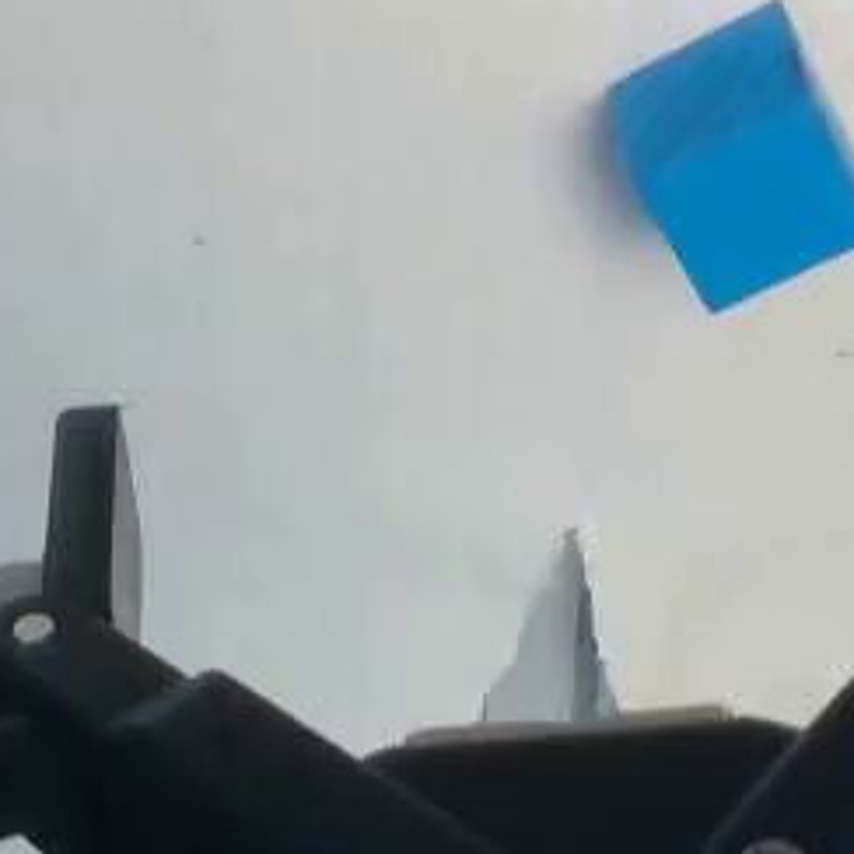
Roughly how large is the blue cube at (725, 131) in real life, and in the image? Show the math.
Physical size: about 6.7 cm
Opposite edges: (686, 47), (792, 275)
Apparent size = sqrt((792 - 686)^2 + (275 - 47)^2) = 251 px
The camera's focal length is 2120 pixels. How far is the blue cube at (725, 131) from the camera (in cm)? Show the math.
Distance from the camera = focal length * physical size / apparent size = 2120 * 6.7 / 251 = 56.6 cm
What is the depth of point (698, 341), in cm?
64.5
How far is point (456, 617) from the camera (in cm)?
72.9
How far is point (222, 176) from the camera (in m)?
0.606
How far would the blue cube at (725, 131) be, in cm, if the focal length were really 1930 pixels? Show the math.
Distance from the camera = focal length * physical size / apparent size = 1930 * 6.7 / 251 = 51.5 cm
